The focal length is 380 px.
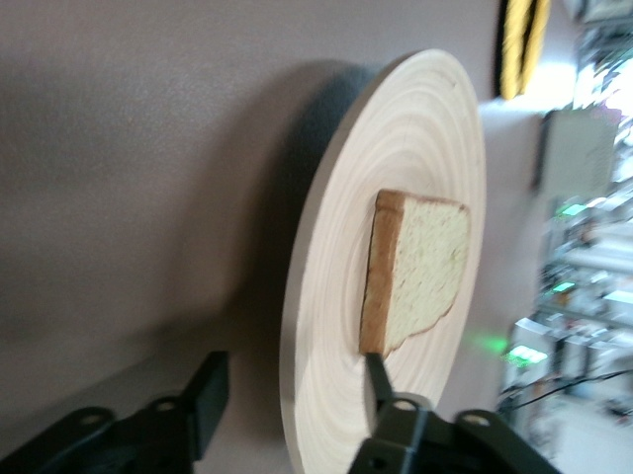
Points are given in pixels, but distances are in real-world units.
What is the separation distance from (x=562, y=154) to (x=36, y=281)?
1164mm

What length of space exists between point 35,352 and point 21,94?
0.08 meters

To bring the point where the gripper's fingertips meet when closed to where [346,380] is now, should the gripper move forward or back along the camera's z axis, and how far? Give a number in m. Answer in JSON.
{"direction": "forward", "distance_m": 0.093}

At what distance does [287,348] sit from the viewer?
0.15m

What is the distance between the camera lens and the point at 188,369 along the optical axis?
0.547ft

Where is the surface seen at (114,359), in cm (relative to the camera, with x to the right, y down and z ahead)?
(-7.4, 4.3, 13.8)

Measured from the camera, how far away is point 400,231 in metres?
0.25

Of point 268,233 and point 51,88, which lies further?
point 268,233

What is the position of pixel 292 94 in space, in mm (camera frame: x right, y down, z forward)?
(-14, -75, 196)

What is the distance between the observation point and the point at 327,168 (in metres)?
0.16

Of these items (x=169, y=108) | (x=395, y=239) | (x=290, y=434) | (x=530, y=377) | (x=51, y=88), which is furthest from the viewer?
(x=530, y=377)

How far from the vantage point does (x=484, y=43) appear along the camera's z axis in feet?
1.54

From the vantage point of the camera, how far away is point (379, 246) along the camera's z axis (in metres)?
0.26

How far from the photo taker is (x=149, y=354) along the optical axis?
0.15 metres

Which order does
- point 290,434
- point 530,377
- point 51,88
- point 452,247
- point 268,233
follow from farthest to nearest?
point 530,377 → point 452,247 → point 268,233 → point 290,434 → point 51,88

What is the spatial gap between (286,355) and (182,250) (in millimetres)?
60

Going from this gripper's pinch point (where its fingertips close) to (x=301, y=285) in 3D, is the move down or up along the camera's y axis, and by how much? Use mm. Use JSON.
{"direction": "up", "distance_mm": 45}

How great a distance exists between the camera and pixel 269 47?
0.585ft

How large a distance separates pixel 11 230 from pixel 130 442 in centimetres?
6.8

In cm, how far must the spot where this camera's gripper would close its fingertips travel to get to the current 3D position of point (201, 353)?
4.5

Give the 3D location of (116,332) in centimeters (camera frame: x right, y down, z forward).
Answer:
(-7.3, 3.3, 13.7)

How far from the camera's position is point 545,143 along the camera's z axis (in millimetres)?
1012

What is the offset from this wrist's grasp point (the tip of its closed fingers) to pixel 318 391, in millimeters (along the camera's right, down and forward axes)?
(10, 22, 51)

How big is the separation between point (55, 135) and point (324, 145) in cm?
14.3

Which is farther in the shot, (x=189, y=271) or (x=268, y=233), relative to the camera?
(x=268, y=233)

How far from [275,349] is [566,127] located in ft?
3.50

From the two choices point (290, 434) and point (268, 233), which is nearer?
point (290, 434)
